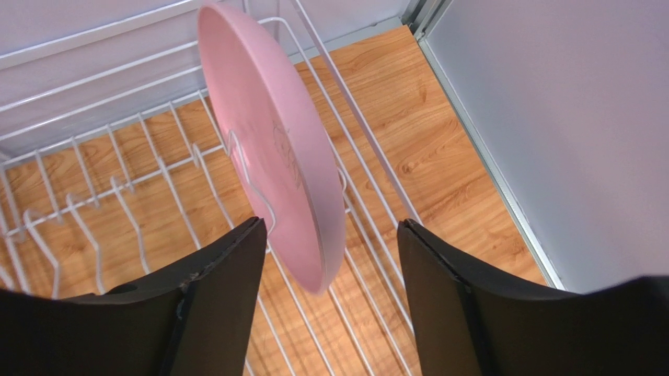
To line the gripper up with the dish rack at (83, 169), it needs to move 222 mm left.
